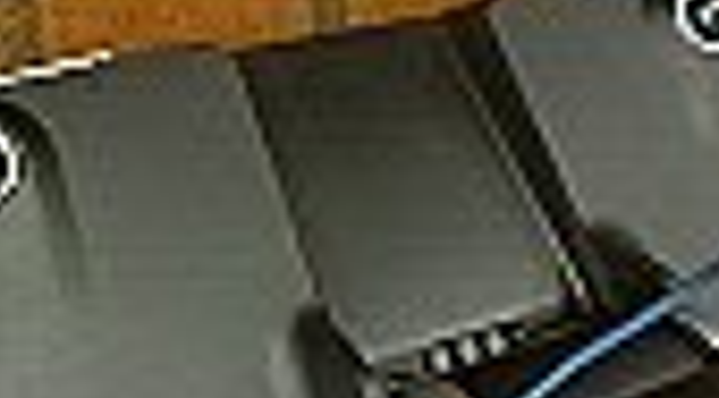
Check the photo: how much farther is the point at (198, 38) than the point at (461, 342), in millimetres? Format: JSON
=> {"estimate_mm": 249}
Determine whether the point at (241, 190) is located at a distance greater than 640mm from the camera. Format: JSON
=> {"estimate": false}
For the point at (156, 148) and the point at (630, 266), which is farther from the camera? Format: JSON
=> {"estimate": "point at (630, 266)"}
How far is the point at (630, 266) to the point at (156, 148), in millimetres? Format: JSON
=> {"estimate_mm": 316}
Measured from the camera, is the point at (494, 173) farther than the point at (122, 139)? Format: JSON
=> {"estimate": true}
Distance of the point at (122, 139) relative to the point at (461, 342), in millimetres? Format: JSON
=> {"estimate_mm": 247}
